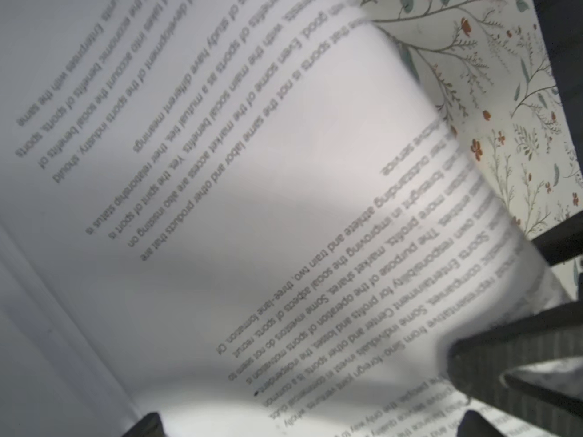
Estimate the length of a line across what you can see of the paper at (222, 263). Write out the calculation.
Real size ≈ 13.7 cm
Edge pixels: (101, 357), (429, 105)
Size in the image = sqrt((429 - 101)^2 + (357 - 105)^2) = 414 px
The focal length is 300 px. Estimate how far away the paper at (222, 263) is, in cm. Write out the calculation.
Distance from the camera = focal length * real size / size in the image = 300 * 13.7 / 414 = 9.9 cm
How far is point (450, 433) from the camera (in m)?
0.11
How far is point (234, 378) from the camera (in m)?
0.11
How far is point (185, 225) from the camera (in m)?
0.10
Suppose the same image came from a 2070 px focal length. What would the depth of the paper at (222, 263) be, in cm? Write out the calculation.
Distance from the camera = focal length * real size / size in the image = 2070 * 13.7 / 414 = 68.5 cm
